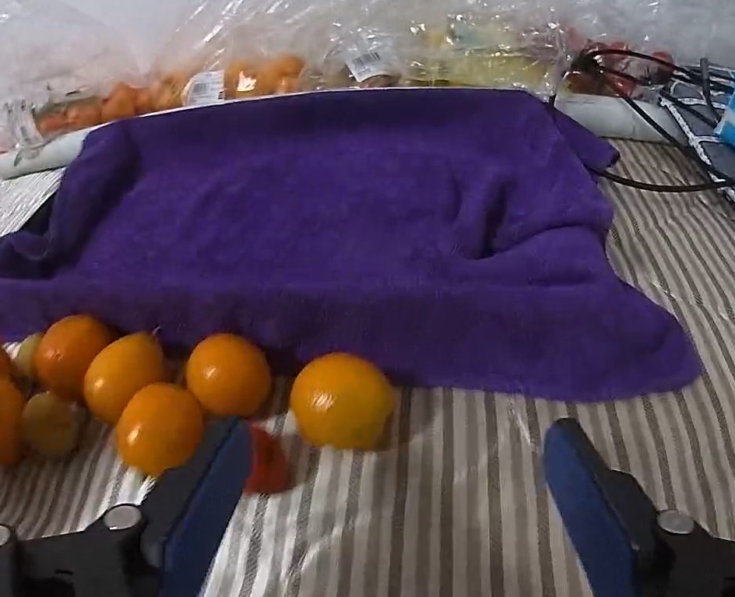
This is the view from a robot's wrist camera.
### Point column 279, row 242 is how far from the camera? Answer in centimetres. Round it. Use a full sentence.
From the viewpoint of this photo, point column 279, row 242 is 25 cm away.

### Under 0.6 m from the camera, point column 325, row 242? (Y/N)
Y

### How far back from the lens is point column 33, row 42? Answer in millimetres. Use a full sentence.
In camera coordinates, point column 33, row 42 has a depth of 321 mm.

